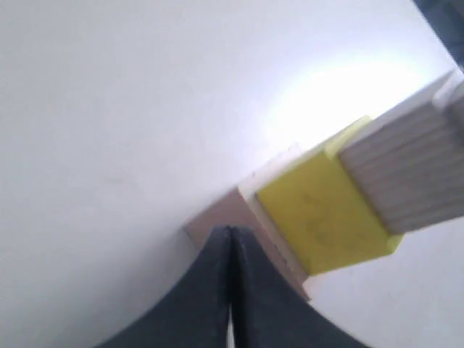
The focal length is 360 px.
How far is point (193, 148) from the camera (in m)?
0.309
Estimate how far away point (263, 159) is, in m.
0.348
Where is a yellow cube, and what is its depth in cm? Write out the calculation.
Pixel: (324, 217)
Edge pixels: (310, 153), (377, 256)
Apparent span = sqrt((377 - 310)^2 + (256 - 153)^2) = 123 px
Real span: about 6.1 cm
Distance from the camera = focal length * real span / apparent span = 360 * 6.1 / 123 = 17.9 cm
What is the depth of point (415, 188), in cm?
15.8
